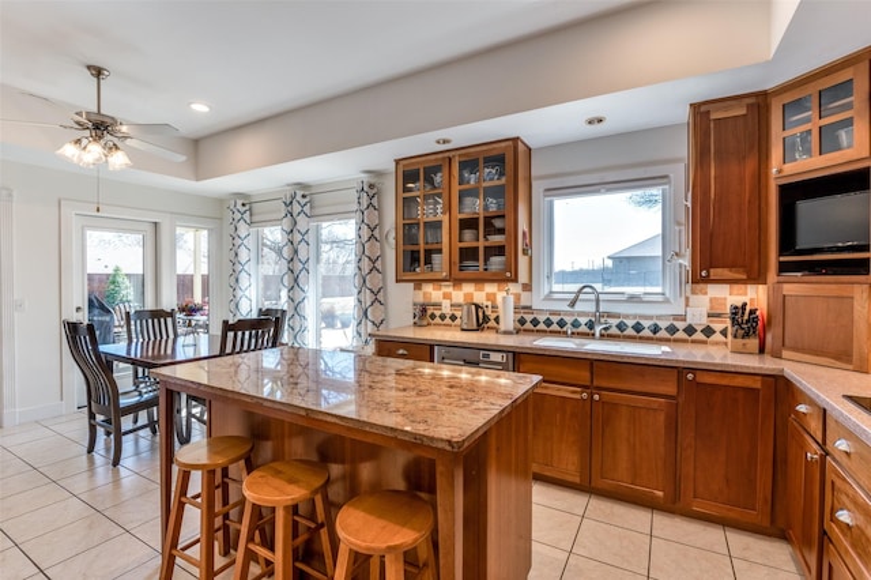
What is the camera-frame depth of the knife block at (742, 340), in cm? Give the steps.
Edges: (727, 340), (759, 340)
Real size across the line of sight ≈ 18.7 cm
Size in pixels = 759 − 727 = 32 px
Focal length ≈ 420 px
Distance from the camera = focal length × real size / size in pixels = 420 × 18.7 / 32 = 245.4 cm
